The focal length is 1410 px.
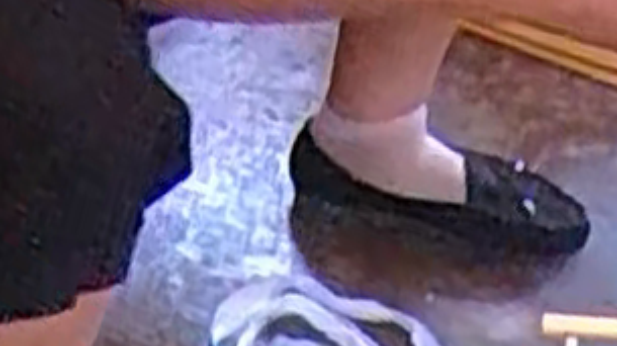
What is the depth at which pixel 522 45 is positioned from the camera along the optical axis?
4.325 feet

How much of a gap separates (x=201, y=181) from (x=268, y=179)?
0.194 feet

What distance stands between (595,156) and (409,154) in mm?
193

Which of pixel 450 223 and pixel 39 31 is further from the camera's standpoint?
pixel 450 223

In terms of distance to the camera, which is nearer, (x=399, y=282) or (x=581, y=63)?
(x=399, y=282)

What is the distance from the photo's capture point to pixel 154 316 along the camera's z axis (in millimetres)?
1038

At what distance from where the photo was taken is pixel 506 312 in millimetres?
1049

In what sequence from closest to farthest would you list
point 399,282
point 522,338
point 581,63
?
1. point 522,338
2. point 399,282
3. point 581,63

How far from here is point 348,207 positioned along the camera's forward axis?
116.7 centimetres

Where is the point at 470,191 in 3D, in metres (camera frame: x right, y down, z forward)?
(0.127, 0.014, 1.125)

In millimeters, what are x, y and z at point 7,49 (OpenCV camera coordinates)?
(-121, -50, 560)

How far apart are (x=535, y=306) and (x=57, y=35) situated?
1.931 ft

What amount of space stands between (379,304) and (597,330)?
457 millimetres

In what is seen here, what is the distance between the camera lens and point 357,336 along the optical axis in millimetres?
1030

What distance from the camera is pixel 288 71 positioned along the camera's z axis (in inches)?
49.87

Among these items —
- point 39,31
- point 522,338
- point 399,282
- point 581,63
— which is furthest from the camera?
point 581,63

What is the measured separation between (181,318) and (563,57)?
0.468 metres

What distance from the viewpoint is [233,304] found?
106.9cm

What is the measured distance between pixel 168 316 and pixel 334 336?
0.406 feet

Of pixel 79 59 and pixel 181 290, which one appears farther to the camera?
pixel 181 290

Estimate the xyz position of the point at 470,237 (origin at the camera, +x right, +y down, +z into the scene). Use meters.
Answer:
(0.126, 0.051, 1.122)

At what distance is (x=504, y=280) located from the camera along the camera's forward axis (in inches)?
43.41

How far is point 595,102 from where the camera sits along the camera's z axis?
1351 millimetres
